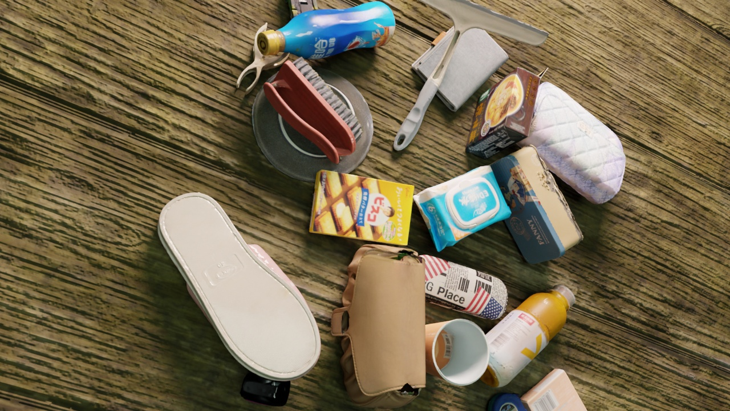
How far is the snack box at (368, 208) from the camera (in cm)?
73.5
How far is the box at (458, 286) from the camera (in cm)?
76.4
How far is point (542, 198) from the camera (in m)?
0.772
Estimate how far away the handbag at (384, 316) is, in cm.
65.6
